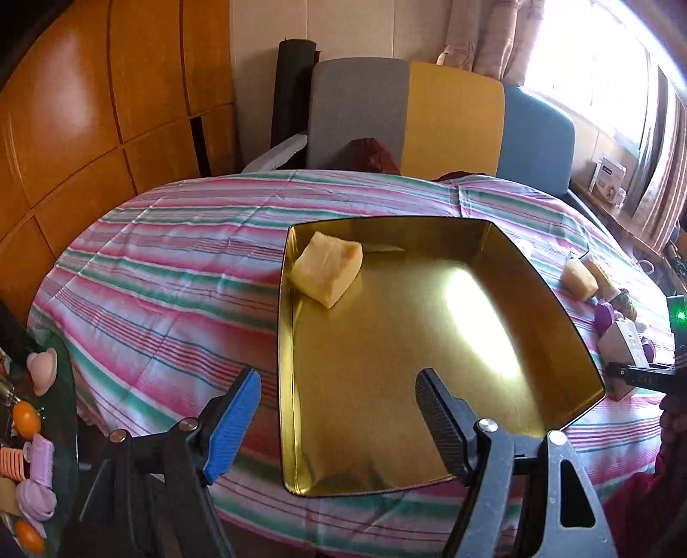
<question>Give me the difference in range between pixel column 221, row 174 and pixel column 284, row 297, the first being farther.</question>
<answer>836 millimetres</answer>
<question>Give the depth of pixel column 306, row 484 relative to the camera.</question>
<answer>157 millimetres</answer>
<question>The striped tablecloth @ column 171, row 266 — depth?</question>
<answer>323 millimetres</answer>
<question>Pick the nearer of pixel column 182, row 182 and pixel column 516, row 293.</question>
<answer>pixel column 516, row 293</answer>
